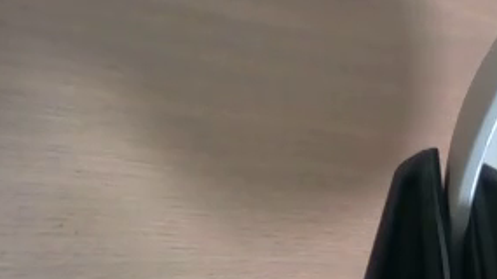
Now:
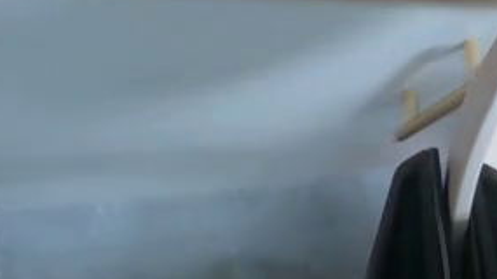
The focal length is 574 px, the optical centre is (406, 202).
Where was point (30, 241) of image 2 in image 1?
out of view
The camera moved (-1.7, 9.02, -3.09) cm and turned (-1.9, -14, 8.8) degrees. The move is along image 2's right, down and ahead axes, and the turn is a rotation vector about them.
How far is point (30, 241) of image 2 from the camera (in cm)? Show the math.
Same point in image 1: out of view, so can't triangulate
Depth ≈ 77.4 cm
